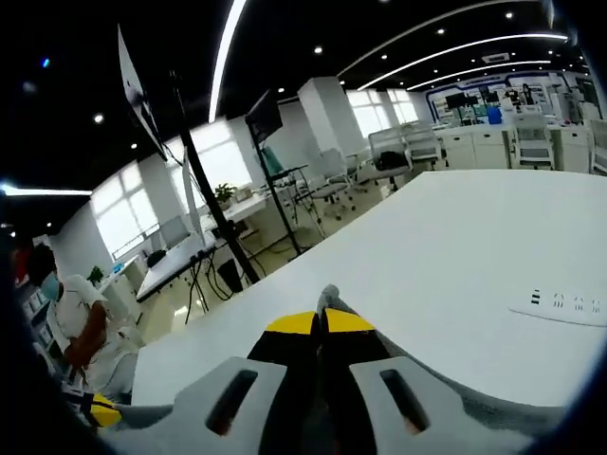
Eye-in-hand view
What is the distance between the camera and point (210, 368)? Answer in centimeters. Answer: The camera is 22.4 centimeters from point (210, 368).
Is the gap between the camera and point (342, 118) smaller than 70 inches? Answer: No.
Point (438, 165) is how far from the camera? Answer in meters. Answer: It's roughly 2.228 meters from the lens.
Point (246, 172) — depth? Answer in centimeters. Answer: Roughly 442.9 centimeters.
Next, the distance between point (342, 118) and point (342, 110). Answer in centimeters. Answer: The distance is about 22.9 centimeters.
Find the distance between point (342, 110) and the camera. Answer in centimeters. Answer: The camera is 392.9 centimeters from point (342, 110).
